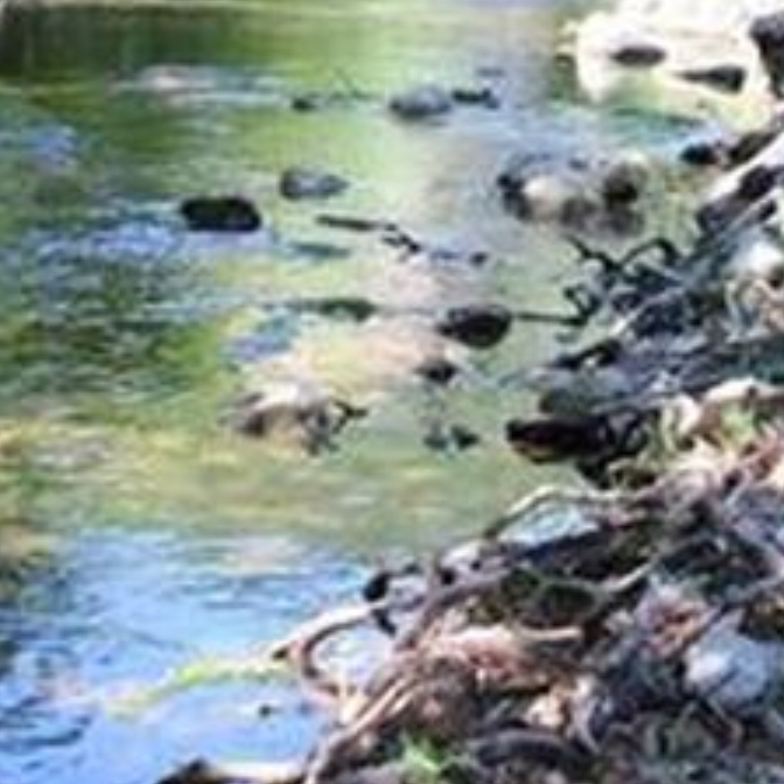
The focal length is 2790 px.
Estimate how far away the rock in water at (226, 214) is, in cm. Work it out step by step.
Opposite edges: (178, 213), (262, 215)
Actual size ≈ 37.5 cm
Size in pixels = √((262 - 178)² + (215 - 213)²) = 84 px
Distance from the camera = focal length × actual size / size in pixels = 2790 × 37.5 / 84 = 1245.5 cm
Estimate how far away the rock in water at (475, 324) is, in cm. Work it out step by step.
Opposite edges: (437, 326), (512, 326)
Actual size ≈ 27.6 cm
Size in pixels = 512 - 437 = 75 px
Distance from the camera = focal length × actual size / size in pixels = 2790 × 27.6 / 75 = 1026.7 cm
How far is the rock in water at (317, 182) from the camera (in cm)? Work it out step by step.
Opposite edges: (277, 181), (347, 189)
Actual size ≈ 34.5 cm
Size in pixels = √((347 - 277)² + (189 - 181)²) = 70 px
Distance from the camera = focal length × actual size / size in pixels = 2790 × 34.5 / 70 = 1375.1 cm
